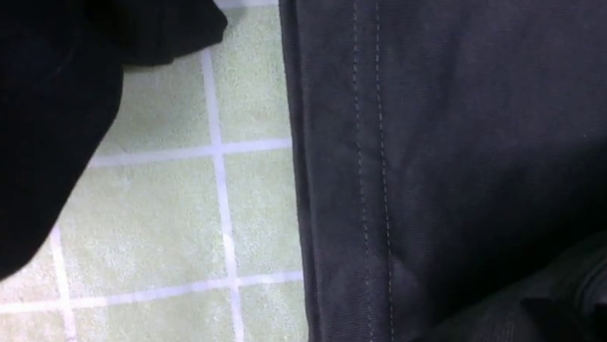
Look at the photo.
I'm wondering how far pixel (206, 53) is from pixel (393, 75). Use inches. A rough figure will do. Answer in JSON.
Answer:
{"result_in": 2}
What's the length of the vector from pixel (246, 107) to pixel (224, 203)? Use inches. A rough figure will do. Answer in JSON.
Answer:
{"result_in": 1}
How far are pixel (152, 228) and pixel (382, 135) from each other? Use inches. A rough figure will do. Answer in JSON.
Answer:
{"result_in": 3}
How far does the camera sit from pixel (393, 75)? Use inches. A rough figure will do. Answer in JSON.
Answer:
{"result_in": 7}
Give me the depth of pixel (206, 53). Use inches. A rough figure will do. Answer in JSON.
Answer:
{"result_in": 7}
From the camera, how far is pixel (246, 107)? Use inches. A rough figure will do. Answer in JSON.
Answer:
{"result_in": 7}
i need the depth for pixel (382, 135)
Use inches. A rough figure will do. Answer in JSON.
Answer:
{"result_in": 7}
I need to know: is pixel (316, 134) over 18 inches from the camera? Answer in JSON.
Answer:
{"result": false}
